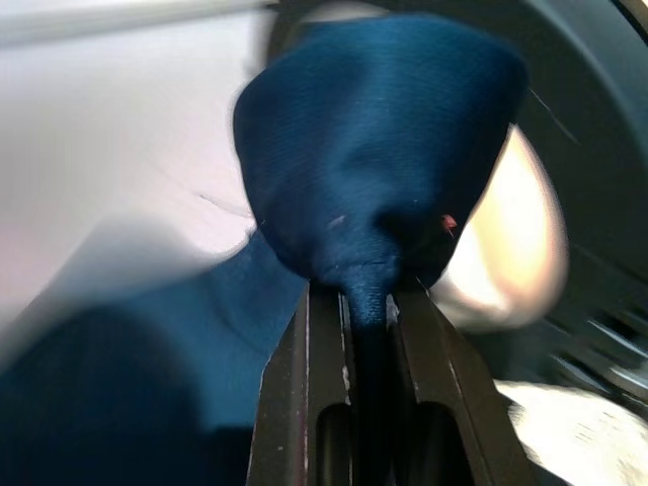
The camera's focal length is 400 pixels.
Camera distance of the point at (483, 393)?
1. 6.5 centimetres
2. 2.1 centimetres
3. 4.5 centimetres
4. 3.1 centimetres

1. 6.5 centimetres

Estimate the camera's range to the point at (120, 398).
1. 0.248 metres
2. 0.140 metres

1. 0.248 metres

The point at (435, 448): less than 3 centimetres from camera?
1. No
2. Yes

1. No

